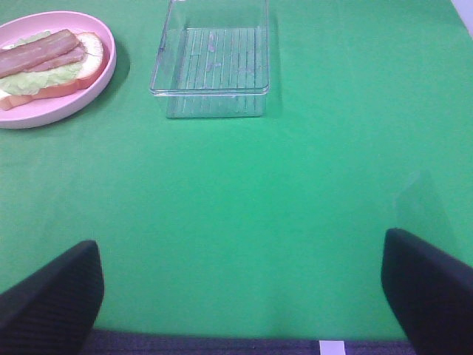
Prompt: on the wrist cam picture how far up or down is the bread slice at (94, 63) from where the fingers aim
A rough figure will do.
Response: 23 millimetres up

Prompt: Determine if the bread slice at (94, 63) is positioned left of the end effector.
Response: yes

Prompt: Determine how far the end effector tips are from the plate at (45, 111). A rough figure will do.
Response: 382 millimetres

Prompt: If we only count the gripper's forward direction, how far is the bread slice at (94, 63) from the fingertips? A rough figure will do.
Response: 389 millimetres

